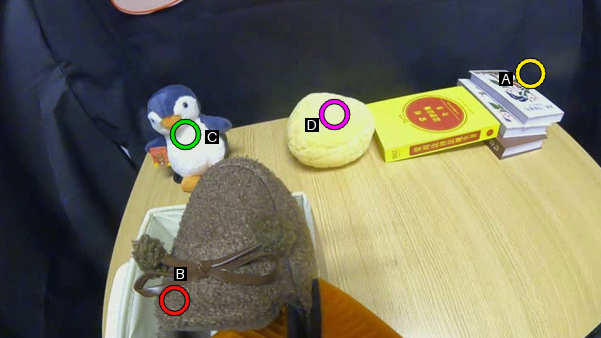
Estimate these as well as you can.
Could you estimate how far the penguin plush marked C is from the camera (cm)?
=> Approximately 47.6 cm.
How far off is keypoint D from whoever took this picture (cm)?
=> Approximately 46.1 cm.
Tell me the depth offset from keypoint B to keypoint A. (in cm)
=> Approximately 54.4 cm.
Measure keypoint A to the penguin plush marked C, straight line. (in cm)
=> Approximately 106.9 cm.
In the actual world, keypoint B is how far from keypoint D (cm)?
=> Approximately 41.6 cm.
